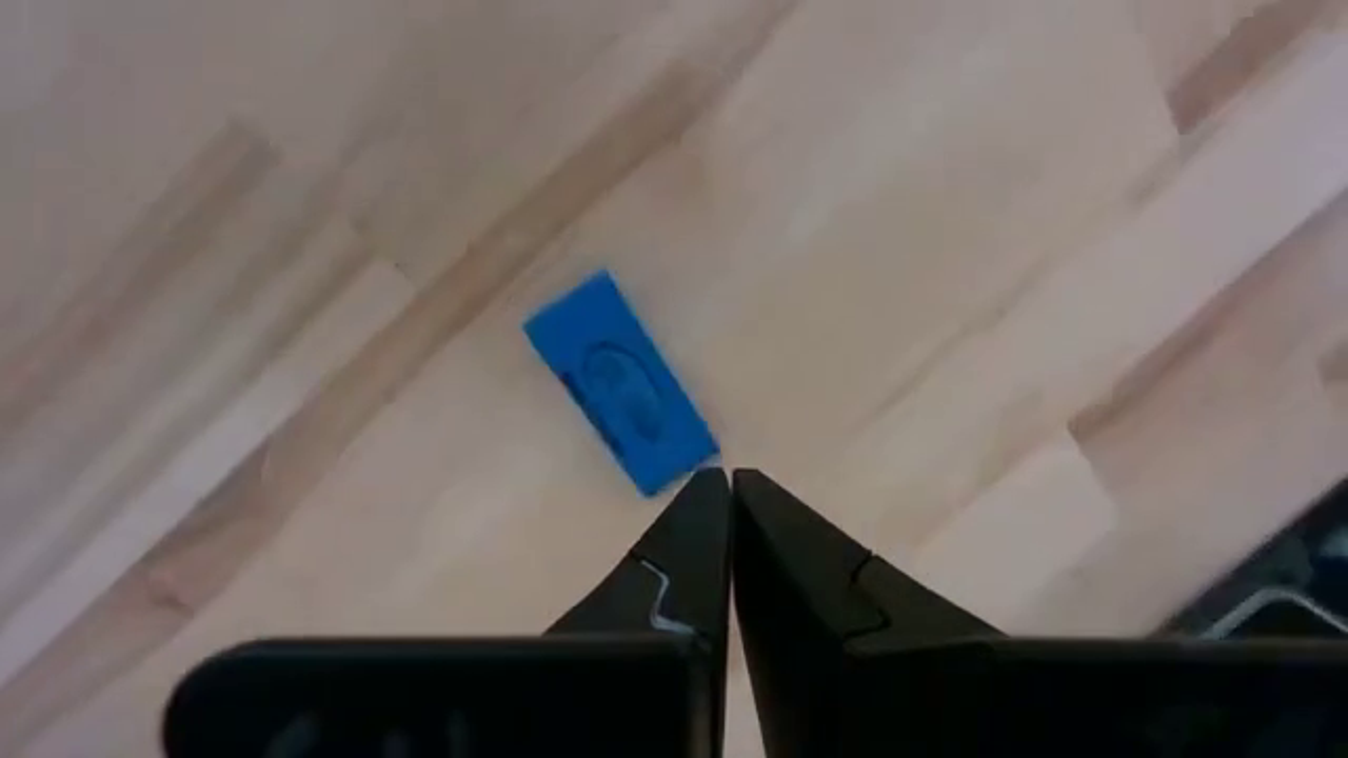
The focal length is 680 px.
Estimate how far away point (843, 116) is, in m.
0.134
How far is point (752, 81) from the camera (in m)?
0.128
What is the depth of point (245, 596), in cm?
14.1
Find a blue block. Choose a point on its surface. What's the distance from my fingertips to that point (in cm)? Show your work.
Where the fingertips would meet: at (742, 504), depth ≈ 11.0 cm
Blue block: at (622, 411), depth ≈ 14.2 cm
Forward = object depth − fingertip depth = 14.2 − 11.0 = 3.2 cm
Right of the fingertips ≈ -2.2 cm
Down from the fingertips ≈ -1.4 cm
Distance = √(forward² + right² + down²) = √(3.2² + (-2.2)² + (-1.4)²) = 4.1 cm
